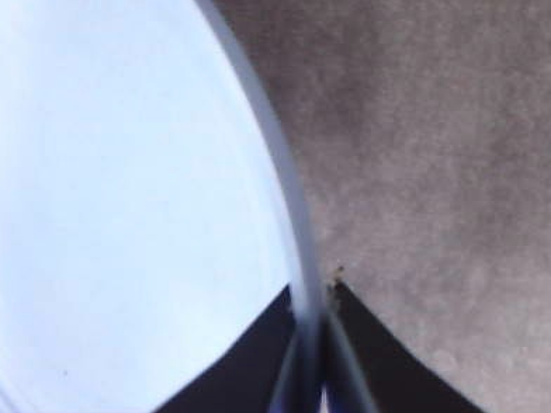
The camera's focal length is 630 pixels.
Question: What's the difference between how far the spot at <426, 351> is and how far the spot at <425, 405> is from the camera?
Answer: about 160 mm

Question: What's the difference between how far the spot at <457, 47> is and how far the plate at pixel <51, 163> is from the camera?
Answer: about 45 mm

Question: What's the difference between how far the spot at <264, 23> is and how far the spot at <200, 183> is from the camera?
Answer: about 127 mm

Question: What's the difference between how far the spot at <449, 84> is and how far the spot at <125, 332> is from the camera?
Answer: about 48 mm

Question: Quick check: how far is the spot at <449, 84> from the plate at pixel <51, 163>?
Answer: about 145 mm

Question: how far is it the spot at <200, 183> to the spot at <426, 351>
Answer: about 132 mm

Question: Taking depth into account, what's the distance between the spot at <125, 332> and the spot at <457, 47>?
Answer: about 157 mm

